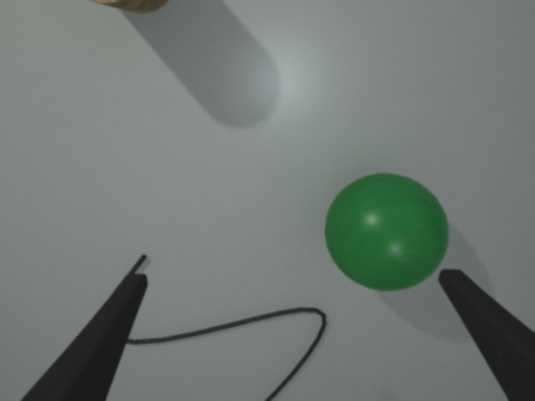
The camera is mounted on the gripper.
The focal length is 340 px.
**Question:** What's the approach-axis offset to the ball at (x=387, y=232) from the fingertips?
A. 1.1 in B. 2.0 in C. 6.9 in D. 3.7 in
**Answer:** B. 2.0 in

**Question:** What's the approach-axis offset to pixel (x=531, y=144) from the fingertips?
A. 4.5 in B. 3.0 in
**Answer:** A. 4.5 in

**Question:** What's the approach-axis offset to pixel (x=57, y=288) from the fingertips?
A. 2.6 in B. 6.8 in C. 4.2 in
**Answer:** C. 4.2 in

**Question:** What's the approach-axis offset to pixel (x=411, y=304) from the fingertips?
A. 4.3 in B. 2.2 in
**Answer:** A. 4.3 in

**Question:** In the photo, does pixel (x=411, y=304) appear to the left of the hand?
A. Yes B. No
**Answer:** B. No

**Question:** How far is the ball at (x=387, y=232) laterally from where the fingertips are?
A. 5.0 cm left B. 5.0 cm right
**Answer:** B. 5.0 cm right

